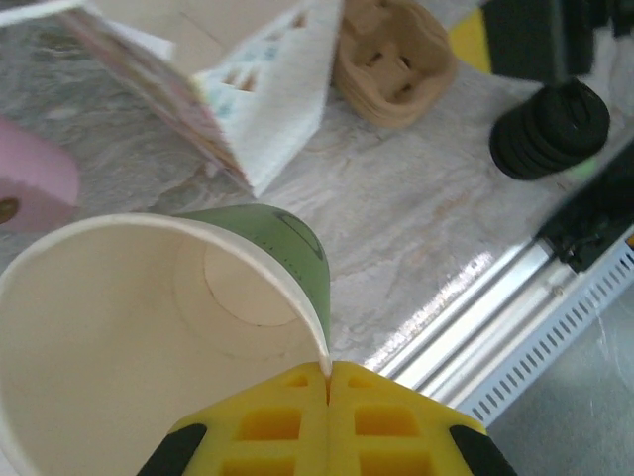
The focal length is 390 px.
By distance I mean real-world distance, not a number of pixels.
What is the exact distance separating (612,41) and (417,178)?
1.030 feet

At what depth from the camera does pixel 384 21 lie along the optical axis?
386 mm

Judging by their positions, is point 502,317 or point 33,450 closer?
point 33,450

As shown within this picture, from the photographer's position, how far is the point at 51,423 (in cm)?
10.5

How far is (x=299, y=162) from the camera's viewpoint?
0.444m

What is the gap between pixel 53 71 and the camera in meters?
0.433

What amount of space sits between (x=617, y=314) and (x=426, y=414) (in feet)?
1.695

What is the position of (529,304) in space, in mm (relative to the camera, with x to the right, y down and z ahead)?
(241, 77, 448)

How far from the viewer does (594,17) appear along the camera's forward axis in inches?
7.08

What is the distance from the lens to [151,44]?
0.173m

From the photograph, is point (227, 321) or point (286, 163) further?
point (286, 163)

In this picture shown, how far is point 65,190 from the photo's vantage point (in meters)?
0.401

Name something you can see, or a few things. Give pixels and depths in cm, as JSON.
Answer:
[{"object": "lidless green-sided cup", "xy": [149, 336], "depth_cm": 14.1}]

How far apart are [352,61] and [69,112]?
0.318 metres

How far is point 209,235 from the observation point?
8.1cm

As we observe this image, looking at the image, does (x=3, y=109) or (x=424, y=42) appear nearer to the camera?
(x=424, y=42)

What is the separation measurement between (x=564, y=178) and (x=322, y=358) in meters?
0.492

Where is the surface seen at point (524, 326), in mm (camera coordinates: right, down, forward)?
(234, 102, 446)
